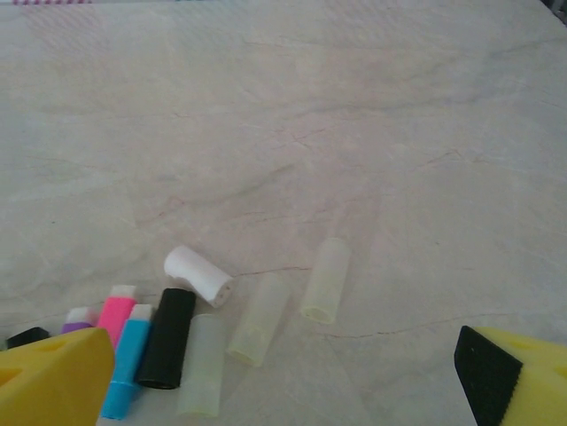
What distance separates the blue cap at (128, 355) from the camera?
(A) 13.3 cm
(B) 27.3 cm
(A)
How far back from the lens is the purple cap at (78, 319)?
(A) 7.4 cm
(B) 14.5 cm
(B)
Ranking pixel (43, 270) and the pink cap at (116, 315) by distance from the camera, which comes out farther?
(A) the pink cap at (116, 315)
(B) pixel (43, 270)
(B)
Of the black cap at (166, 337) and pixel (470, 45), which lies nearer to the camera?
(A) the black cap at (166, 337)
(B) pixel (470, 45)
(A)
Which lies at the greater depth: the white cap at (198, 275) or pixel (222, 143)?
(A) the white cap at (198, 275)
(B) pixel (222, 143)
(B)
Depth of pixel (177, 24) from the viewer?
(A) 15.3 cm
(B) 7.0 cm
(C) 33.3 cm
(C)
